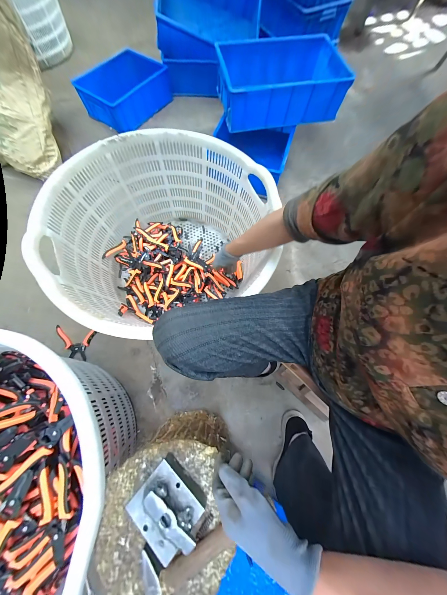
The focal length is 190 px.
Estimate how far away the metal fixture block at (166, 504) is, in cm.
29.3
